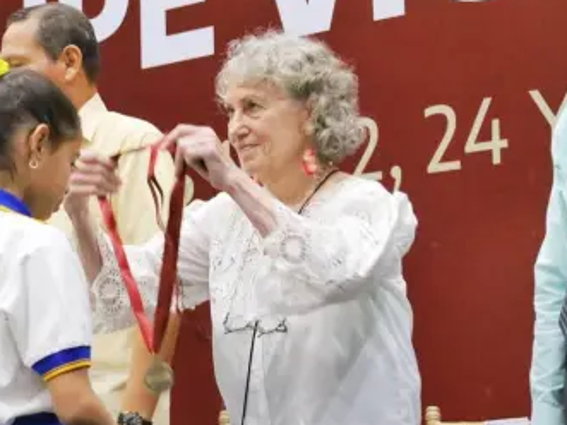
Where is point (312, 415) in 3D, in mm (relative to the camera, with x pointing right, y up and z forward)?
(52, -359, 2590)

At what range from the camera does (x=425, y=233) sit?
13.2ft

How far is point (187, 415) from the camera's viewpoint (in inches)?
175

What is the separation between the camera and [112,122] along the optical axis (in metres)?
3.32

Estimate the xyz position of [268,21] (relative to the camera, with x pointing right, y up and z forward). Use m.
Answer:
(-0.05, 0.56, 4.31)

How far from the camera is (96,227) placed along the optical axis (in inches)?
114

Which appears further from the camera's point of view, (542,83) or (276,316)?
(542,83)

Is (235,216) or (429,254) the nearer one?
(235,216)

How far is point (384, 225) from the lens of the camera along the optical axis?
8.45 feet

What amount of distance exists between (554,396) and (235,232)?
0.70m

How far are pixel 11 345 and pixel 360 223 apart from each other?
68cm

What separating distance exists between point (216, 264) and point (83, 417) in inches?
26.4

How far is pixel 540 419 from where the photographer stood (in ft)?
7.90

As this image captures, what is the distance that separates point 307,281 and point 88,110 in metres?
1.06

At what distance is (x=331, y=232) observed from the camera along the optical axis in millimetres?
2524

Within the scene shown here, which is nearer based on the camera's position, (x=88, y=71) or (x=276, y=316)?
(x=276, y=316)

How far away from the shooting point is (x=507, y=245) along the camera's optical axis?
3838 millimetres

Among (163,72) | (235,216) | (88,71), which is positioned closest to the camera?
(235,216)

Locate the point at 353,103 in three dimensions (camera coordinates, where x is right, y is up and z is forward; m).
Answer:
(0.13, 0.21, 2.83)

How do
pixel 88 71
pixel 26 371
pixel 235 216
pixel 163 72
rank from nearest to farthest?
pixel 26 371, pixel 235 216, pixel 88 71, pixel 163 72

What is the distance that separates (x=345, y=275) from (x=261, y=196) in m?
0.20

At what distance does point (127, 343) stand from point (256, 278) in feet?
1.90

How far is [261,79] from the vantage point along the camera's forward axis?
2.79m
